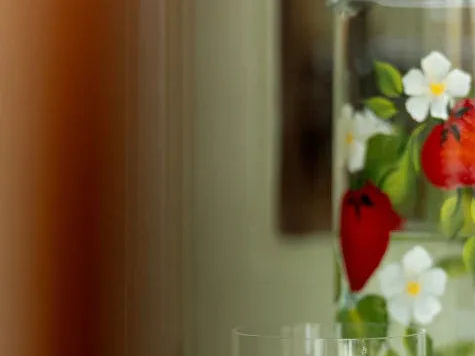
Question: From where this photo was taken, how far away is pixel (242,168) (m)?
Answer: Estimated at 0.966m.

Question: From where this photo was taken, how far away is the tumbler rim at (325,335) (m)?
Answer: Estimated at 0.746m.

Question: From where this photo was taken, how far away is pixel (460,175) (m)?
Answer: Estimated at 0.732m.

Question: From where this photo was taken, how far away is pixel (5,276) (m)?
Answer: Estimated at 0.550m.

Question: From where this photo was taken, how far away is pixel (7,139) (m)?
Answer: Estimated at 0.548m.

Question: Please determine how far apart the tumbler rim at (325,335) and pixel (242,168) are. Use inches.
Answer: Roughly 9.5in.

